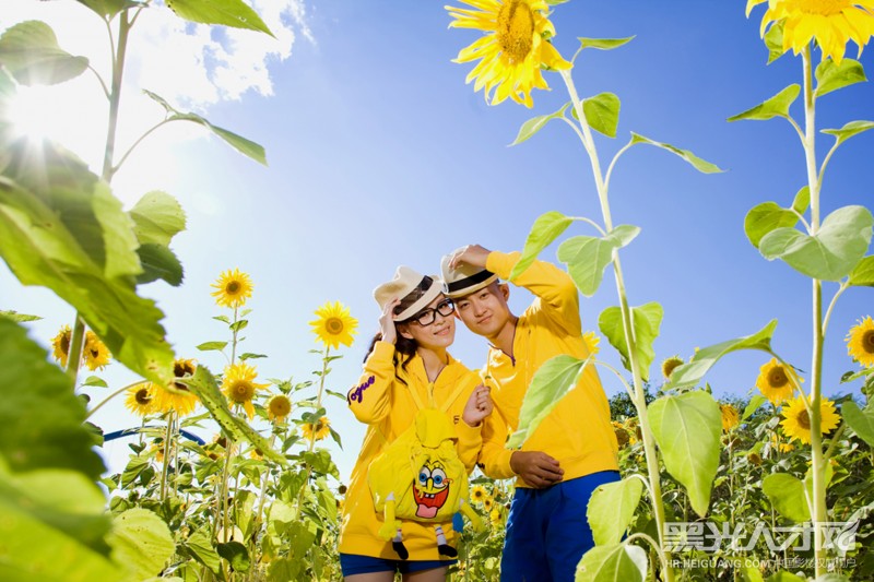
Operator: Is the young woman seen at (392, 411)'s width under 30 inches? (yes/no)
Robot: yes
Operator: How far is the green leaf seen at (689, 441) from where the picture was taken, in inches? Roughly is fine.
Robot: around 63 inches
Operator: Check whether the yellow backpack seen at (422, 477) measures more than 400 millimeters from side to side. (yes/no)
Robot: no
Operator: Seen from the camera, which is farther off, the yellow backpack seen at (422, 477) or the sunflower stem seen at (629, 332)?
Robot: the yellow backpack
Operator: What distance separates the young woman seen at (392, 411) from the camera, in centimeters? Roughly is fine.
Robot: around 301 centimeters
